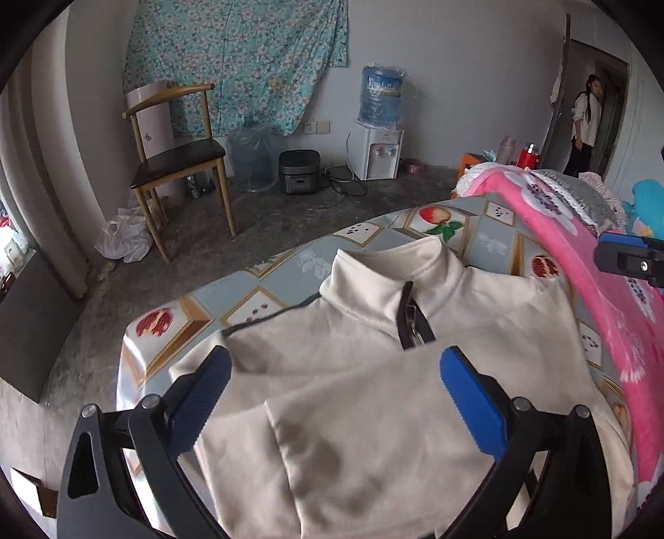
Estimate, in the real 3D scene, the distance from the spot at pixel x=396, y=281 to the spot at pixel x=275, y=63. Straight line: 58.5 inches.
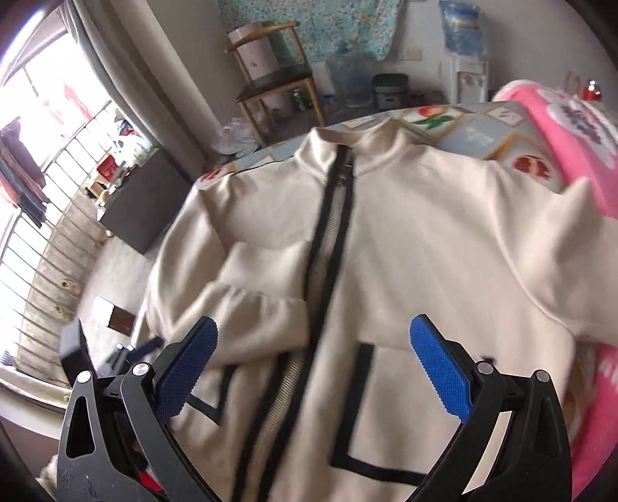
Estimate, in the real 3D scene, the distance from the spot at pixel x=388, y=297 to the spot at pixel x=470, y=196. Straight line: 5.2 inches.
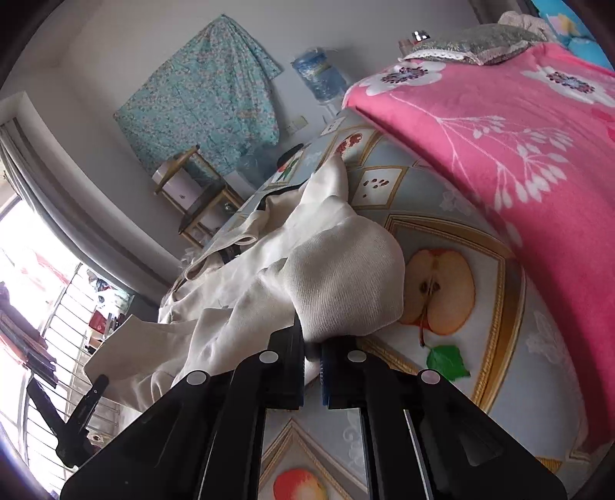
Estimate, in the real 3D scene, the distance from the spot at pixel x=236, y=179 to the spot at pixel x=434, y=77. Straight line: 66.8 inches.
